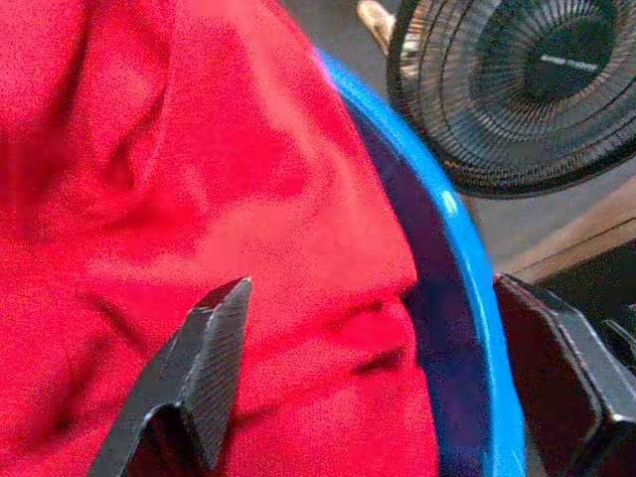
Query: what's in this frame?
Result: A close view of red fabric in a blue round-rimmed container, with a dark fan behind it and gripper fingers at the bottom edge.
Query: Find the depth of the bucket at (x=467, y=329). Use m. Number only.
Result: 0.159
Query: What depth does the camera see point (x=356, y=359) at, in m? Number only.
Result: 0.133
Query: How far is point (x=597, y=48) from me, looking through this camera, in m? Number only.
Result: 0.374
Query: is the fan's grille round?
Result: Yes, the fan has a round grille.
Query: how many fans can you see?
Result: Just one
